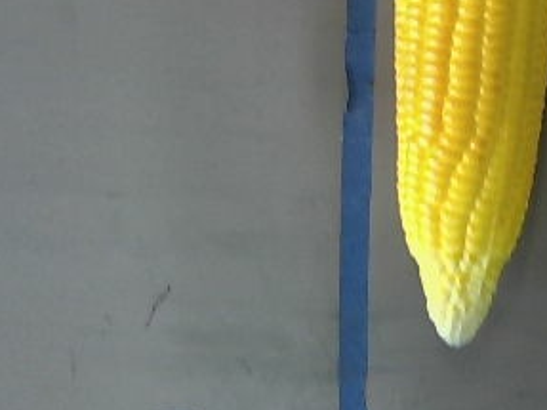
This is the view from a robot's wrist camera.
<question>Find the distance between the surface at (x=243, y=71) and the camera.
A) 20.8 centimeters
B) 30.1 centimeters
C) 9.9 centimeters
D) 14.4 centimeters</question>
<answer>B</answer>
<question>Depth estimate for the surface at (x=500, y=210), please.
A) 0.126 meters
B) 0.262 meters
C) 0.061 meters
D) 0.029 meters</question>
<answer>B</answer>
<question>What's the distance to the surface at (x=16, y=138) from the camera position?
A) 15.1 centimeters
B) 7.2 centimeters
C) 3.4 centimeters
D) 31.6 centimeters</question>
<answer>D</answer>
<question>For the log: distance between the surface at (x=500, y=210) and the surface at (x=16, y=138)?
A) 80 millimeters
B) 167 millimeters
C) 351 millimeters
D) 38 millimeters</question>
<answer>B</answer>
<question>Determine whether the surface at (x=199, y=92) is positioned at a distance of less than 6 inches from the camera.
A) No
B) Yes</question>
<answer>A</answer>
